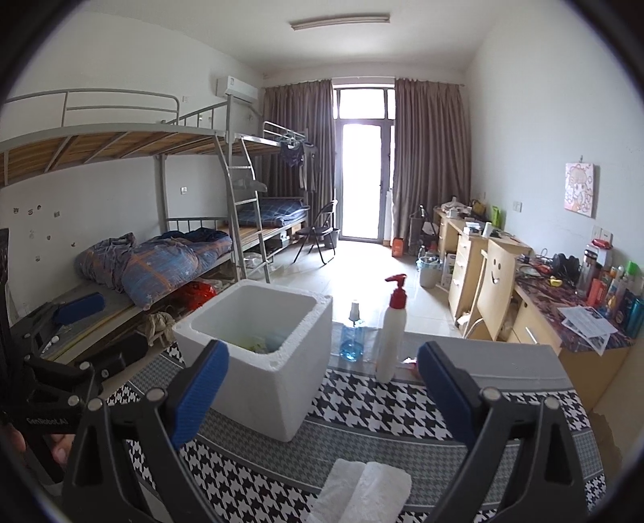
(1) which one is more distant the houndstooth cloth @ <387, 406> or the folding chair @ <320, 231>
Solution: The folding chair
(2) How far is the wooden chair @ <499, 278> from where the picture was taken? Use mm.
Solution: Approximately 941 millimetres
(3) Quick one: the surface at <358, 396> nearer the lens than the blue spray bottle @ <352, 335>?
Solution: Yes
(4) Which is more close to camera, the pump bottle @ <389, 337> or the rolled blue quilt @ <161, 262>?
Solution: The pump bottle
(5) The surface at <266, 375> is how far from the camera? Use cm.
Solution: Approximately 23.1 centimetres
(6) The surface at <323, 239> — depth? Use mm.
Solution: Approximately 3532 millimetres
